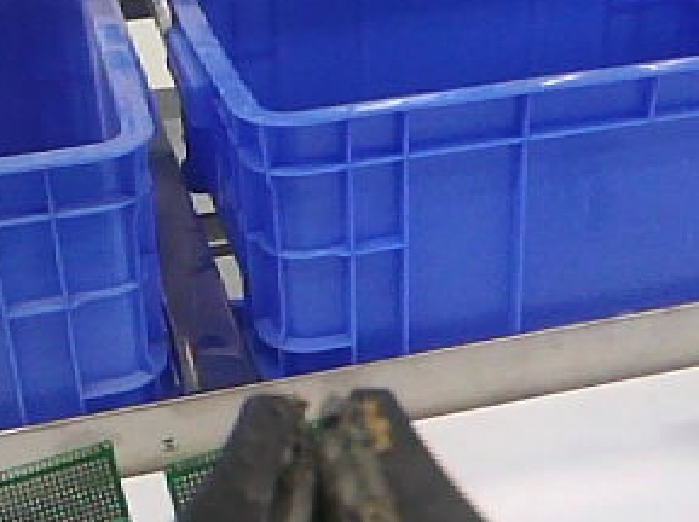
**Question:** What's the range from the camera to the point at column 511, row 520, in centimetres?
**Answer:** 55.7 centimetres

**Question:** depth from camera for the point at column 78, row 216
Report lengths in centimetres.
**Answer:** 54.5 centimetres

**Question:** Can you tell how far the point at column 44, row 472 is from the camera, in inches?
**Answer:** 17.8 inches

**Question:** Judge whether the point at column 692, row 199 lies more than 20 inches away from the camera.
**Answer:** yes

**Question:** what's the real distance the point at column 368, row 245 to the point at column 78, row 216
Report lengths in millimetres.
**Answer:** 148 millimetres

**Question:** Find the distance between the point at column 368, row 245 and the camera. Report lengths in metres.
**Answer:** 0.603 metres

